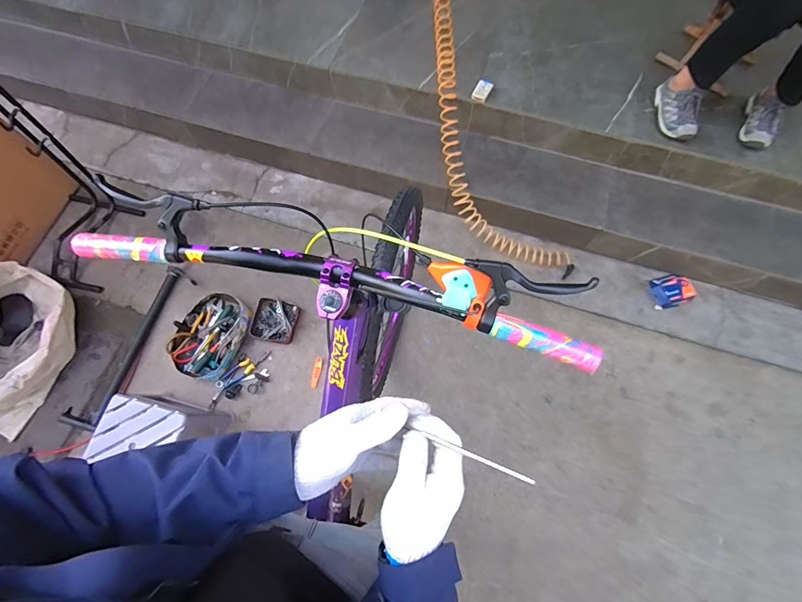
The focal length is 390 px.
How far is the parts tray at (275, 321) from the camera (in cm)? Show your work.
Edges: (281, 299), (268, 341)
Actual span: about 16.8 cm
Apparent span = sqrt((281 - 268)^2 + (341 - 299)^2) = 44 px
Depth = focal length * actual span / apparent span = 390 * 16.8 / 44 = 148.9 cm
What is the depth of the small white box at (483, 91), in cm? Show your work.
Edges: (487, 80), (475, 101)
Actual span: about 9.3 cm
Apparent span = sqrt((487 - 475)^2 + (101 - 80)^2) = 24 px
Depth = focal length * actual span / apparent span = 390 * 9.3 / 24 = 151.1 cm
